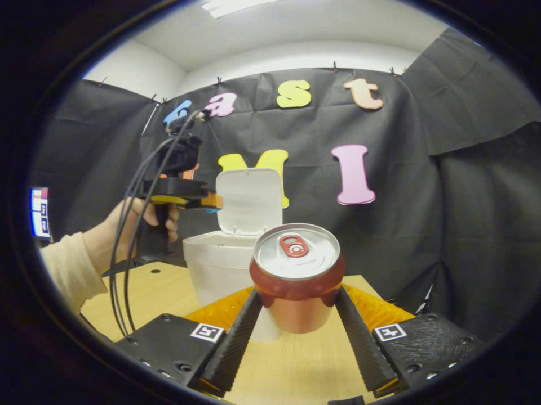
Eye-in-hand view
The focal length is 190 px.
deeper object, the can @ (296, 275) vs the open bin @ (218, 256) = open bin
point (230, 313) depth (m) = 0.09
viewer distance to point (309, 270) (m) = 0.09
